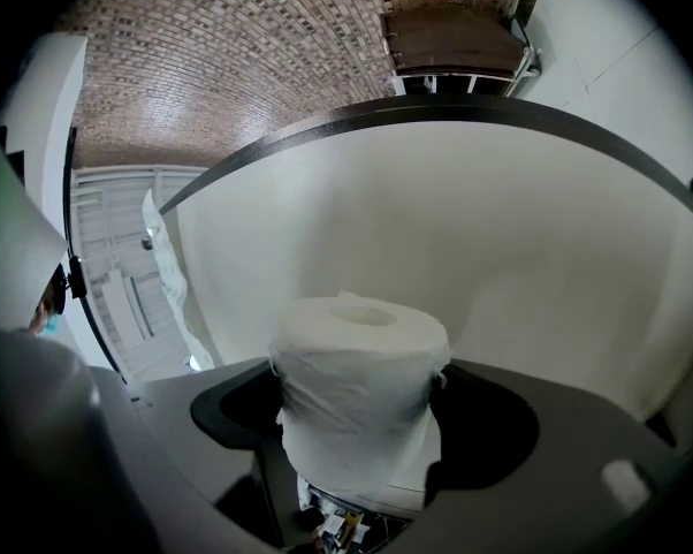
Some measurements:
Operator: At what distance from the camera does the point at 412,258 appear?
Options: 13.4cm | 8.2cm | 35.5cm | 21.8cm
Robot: 13.4cm
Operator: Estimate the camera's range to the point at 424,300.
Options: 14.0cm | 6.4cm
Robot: 14.0cm
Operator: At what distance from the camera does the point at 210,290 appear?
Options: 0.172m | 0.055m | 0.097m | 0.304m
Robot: 0.304m
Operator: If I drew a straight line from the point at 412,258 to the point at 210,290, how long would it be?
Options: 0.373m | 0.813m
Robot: 0.373m
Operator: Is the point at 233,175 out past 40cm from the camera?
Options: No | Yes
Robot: No
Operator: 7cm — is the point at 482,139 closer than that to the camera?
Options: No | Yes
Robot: No
